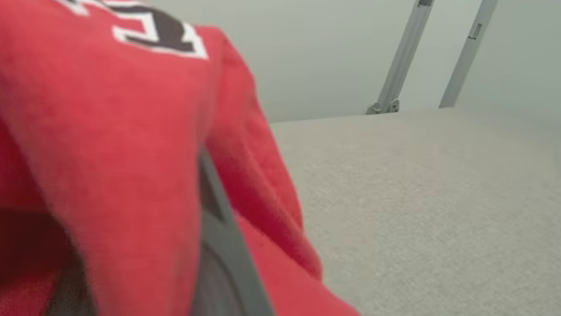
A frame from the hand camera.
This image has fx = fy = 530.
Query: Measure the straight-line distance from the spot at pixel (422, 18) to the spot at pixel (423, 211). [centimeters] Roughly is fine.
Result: It's about 86 centimeters.
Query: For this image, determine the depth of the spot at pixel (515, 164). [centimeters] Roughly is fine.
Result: Roughly 68 centimeters.
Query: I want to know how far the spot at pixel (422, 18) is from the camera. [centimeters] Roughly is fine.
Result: Roughly 128 centimeters from the viewpoint.
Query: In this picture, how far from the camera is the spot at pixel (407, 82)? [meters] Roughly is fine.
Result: I'd say 1.34 meters.
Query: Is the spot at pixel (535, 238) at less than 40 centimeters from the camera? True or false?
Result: False.
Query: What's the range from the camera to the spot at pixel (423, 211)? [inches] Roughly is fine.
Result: 20 inches from the camera.
